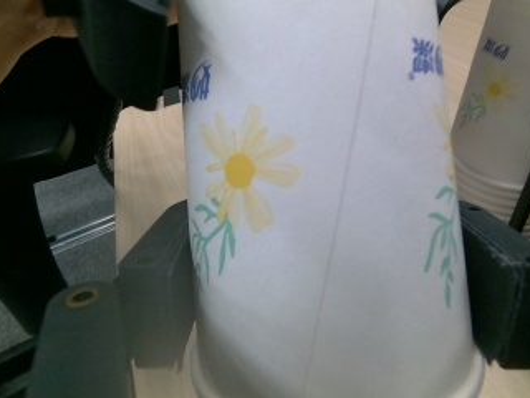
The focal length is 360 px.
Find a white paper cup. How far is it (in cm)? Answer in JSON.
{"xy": [333, 307], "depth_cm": 6.4}
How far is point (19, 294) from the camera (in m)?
0.402
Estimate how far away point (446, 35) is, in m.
0.450
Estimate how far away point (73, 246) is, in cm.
122.0
